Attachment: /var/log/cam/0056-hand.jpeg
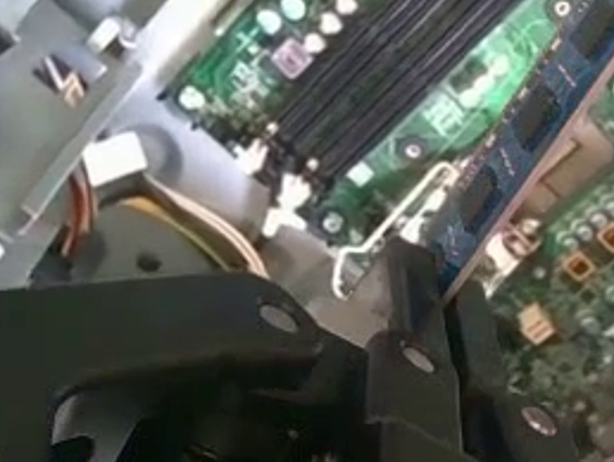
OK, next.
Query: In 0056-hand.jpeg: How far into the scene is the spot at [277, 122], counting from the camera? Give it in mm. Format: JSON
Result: {"answer_mm": 356}
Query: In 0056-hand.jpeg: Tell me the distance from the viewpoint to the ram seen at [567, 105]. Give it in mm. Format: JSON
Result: {"answer_mm": 138}
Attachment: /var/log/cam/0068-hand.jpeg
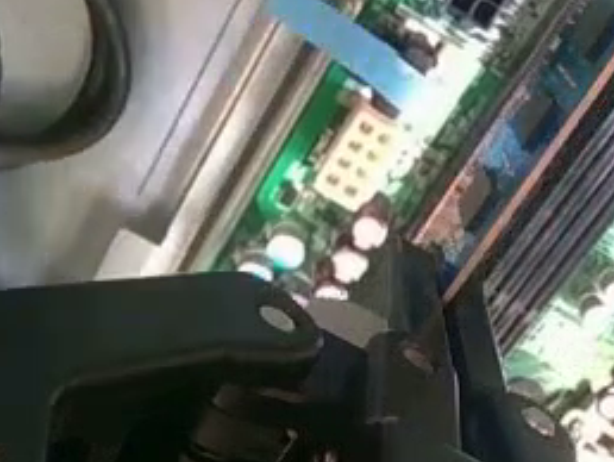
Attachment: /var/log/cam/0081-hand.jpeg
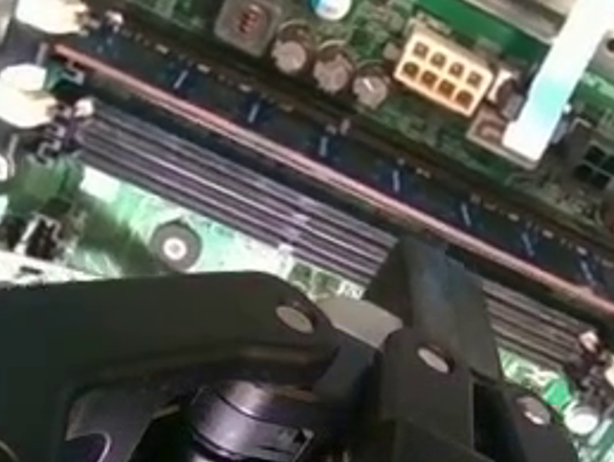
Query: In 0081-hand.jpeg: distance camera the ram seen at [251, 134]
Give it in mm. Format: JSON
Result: {"answer_mm": 183}
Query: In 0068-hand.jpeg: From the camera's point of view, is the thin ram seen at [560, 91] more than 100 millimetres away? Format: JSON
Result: {"answer": true}
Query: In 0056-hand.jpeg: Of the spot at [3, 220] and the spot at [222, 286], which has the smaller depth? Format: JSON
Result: {"answer": "spot at [222, 286]"}
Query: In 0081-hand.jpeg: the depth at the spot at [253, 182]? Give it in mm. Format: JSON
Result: {"answer_mm": 213}
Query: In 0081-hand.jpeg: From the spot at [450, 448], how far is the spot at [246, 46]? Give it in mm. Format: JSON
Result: {"answer_mm": 121}
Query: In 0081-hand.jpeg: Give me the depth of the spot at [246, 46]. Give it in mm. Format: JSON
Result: {"answer_mm": 198}
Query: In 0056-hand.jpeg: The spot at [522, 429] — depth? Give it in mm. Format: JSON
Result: {"answer_mm": 113}
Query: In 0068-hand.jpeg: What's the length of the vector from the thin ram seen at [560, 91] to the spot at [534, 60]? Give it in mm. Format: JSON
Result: {"answer_mm": 8}
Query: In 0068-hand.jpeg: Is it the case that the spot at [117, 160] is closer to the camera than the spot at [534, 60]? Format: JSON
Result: {"answer": false}
